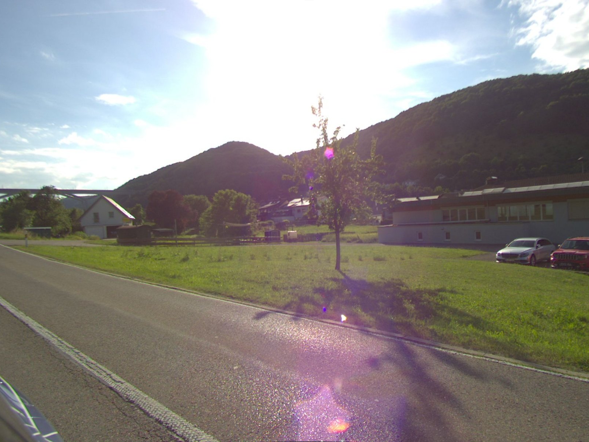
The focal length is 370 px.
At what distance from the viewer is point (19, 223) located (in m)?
54.3

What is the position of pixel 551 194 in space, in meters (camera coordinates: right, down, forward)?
(22.07, -2.21, 30.47)

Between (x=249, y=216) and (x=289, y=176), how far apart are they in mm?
51901

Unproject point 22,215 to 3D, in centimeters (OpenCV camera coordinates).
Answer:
(-3895, -82, 5468)

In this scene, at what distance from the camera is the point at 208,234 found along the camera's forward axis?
66.8 meters

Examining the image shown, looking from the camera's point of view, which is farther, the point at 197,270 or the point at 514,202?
the point at 514,202

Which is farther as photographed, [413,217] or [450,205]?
[413,217]

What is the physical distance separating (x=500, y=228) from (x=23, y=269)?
115 ft

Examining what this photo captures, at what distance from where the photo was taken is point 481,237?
34.9 meters

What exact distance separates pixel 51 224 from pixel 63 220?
7.89ft

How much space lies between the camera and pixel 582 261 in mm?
16859

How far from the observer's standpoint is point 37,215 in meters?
62.2

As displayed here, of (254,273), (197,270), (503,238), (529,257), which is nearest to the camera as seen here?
(254,273)

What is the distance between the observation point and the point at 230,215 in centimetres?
6502

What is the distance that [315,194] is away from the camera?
47.3 ft

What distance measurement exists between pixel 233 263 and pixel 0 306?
35.2ft

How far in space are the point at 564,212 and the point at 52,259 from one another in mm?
36898

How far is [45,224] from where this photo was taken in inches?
2452

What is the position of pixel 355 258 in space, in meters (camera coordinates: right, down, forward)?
(3.78, 2.23, 22.72)

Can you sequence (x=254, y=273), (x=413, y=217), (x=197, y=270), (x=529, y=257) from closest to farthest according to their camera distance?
(x=254, y=273), (x=197, y=270), (x=529, y=257), (x=413, y=217)

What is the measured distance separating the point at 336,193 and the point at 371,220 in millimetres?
1791

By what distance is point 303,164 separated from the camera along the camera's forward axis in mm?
15339

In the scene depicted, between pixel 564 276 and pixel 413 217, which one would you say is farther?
pixel 413 217
